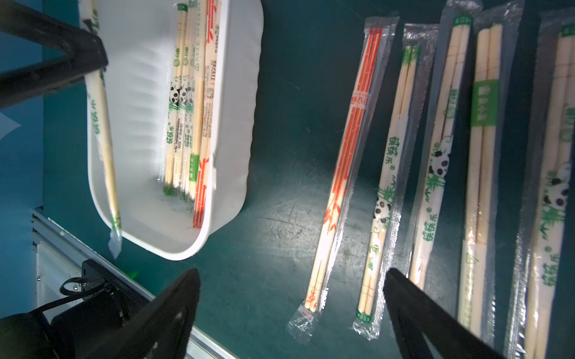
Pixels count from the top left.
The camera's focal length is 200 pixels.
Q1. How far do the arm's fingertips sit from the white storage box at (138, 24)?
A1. About 279 millimetres.

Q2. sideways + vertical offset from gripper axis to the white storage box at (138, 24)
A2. 160 millimetres to the left and 124 millimetres up.

